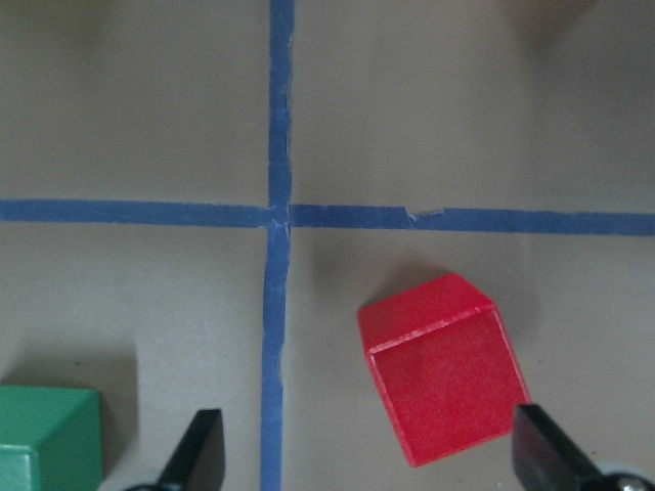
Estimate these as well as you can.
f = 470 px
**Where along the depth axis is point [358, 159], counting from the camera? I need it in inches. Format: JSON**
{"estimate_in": 7.9}

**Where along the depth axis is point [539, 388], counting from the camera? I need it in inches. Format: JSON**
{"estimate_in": 8.6}

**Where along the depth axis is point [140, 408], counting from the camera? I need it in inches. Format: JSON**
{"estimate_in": 8.5}

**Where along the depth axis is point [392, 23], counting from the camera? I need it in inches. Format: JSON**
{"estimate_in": 7.5}

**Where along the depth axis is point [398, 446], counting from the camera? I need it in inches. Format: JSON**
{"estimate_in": 8.7}

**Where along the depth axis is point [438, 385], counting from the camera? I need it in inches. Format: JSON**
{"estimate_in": 6.6}

